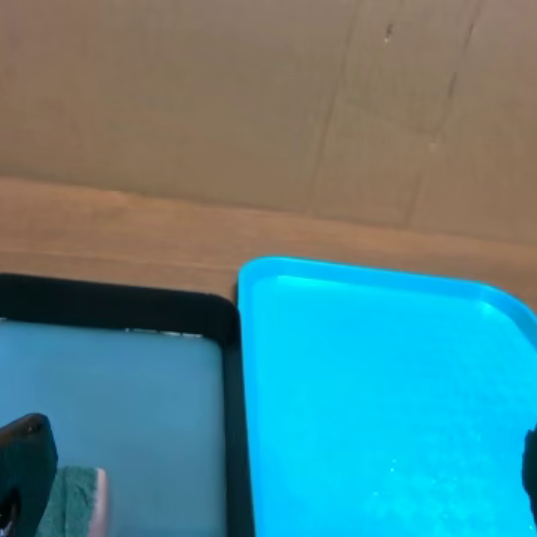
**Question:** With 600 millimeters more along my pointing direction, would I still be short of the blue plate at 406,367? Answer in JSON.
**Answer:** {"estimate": false}

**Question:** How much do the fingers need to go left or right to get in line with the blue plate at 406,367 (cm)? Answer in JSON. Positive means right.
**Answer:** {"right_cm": 9.4}

